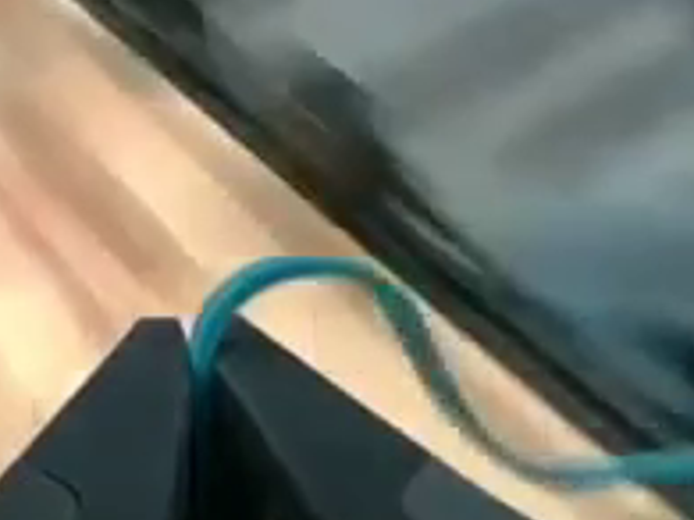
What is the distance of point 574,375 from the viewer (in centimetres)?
42.0

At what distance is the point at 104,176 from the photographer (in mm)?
521

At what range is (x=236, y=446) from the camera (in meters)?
0.089

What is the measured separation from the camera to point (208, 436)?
0.093 m

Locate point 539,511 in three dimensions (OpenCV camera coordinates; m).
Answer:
(0.056, 0.076, 0.382)

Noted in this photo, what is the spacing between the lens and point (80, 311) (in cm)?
45.9

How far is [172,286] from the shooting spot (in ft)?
1.526

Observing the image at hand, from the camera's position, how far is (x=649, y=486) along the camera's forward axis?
387mm

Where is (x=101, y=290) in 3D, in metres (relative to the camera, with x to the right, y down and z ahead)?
(-0.101, 0.013, 0.467)

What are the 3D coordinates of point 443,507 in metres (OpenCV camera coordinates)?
(0.005, 0.015, 0.073)

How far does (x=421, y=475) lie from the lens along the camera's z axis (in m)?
0.077

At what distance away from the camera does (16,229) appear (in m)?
0.500

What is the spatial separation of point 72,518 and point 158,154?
1.546 feet
